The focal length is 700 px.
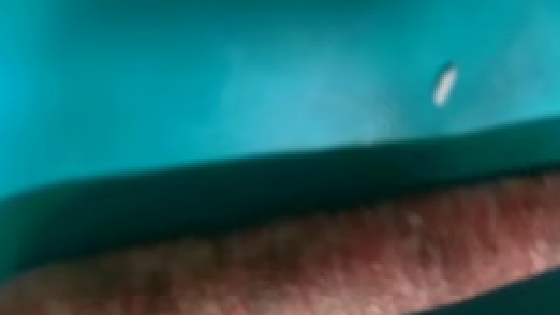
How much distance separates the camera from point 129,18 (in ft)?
0.35

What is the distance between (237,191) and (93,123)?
2.7 centimetres

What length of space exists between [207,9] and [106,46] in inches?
0.68

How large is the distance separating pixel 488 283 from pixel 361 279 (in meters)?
0.02

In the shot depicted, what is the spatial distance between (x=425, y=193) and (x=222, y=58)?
40 millimetres

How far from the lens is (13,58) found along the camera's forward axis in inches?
4.29

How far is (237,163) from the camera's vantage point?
119mm

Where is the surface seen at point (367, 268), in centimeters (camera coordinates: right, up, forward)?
(1.3, -1.7, 11.0)

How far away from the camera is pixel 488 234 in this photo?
110 millimetres

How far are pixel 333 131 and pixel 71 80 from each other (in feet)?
0.14

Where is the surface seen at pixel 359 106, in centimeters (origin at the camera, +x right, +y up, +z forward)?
(1.2, 0.8, 11.3)

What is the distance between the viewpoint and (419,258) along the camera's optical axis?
0.359ft

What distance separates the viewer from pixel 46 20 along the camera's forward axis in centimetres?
10.6

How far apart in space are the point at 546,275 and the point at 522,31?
42mm

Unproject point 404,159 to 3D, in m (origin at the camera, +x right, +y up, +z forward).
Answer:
(0.020, 0.000, 0.118)

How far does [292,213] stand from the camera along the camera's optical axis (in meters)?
0.12

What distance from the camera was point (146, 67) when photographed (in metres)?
0.11

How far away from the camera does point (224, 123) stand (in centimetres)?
11.5
